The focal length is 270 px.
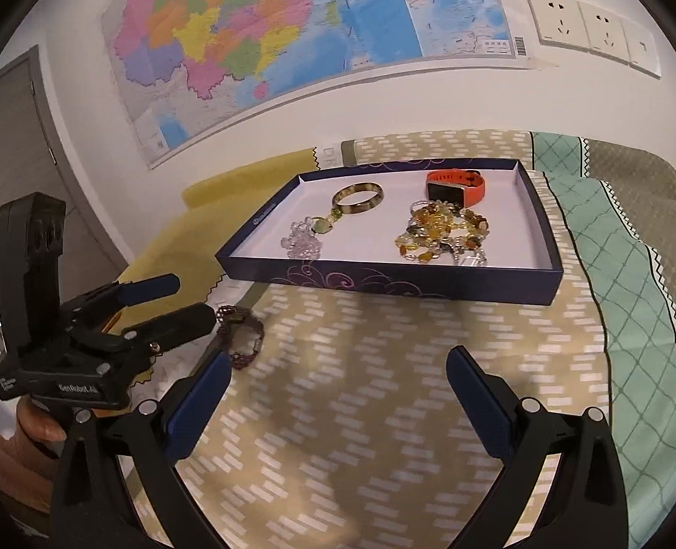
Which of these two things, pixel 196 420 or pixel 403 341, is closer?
pixel 196 420

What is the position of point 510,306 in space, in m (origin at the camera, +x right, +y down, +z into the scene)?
(0.114, 0.021, 0.150)

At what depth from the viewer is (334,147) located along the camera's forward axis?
1.315 ft

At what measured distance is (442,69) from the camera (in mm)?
269

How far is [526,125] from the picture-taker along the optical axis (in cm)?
26.7

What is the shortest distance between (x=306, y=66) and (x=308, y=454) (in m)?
0.477

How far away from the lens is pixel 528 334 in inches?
5.13

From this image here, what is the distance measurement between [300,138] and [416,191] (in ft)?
0.839

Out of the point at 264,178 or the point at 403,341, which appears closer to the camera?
the point at 403,341

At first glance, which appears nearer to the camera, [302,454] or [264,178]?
[302,454]

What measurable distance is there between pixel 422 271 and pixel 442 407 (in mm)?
84

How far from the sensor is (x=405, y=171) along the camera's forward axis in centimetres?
30.4

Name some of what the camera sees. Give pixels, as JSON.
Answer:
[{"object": "teal quilted cloth", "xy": [619, 273]}]

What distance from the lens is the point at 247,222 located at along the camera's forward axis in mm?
294

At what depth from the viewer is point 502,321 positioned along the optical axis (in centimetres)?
14.5

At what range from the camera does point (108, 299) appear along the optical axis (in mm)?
151

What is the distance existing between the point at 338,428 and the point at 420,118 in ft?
1.292

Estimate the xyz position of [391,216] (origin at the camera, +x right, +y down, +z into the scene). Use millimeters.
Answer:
(54, -59, 265)
